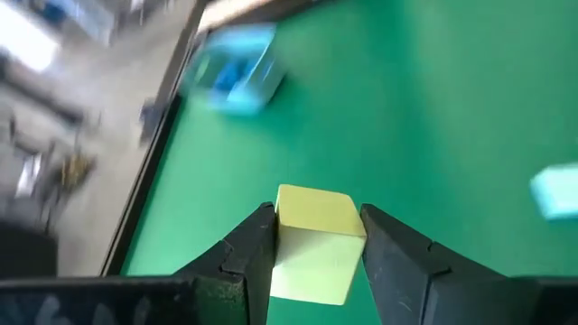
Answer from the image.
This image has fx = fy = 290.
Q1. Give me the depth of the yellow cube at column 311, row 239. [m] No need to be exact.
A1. 0.09

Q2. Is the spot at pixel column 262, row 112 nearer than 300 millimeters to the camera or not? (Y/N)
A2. N.

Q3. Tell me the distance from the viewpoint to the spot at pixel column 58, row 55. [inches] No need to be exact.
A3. 178

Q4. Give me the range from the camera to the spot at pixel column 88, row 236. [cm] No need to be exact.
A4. 219

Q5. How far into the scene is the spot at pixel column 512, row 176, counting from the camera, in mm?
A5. 222

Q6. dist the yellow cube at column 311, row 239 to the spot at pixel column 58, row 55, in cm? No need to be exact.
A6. 600

